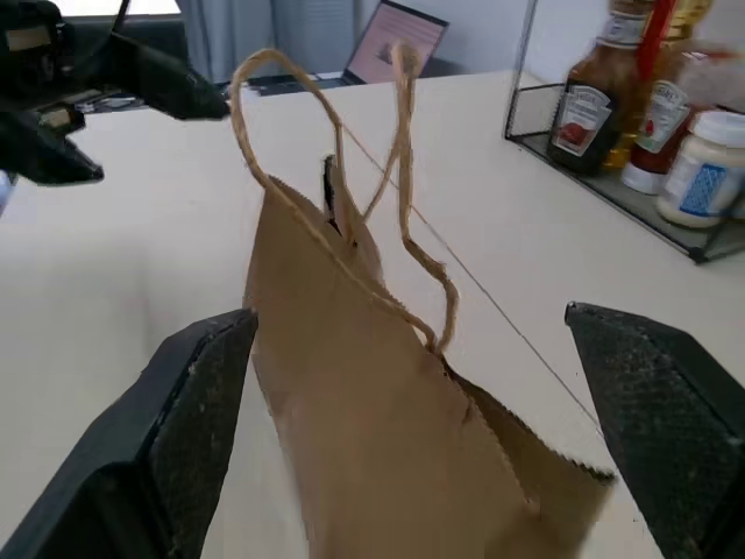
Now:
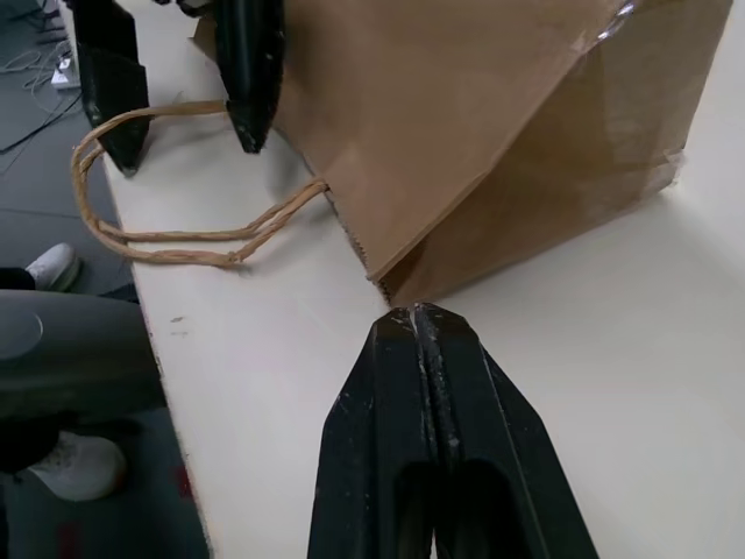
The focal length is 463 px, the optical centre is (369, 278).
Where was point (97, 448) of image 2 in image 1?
out of view
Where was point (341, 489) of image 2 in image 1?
on the gripper
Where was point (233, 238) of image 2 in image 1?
out of view
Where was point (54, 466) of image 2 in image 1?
out of view
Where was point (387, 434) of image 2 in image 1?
on the gripper
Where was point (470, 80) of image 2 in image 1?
out of view
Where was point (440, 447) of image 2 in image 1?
on the gripper
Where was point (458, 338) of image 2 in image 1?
on the gripper
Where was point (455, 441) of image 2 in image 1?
on the gripper
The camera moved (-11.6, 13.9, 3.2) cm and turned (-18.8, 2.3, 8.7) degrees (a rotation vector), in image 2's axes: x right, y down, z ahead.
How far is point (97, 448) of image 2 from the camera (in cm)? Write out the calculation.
Same point in image 1: out of view, so can't triangulate
Depth ≈ 72.9 cm
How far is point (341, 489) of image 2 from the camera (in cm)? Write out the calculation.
Same point in image 1: it moves with the camera, so can't triangulate
Depth ≈ 5.6 cm
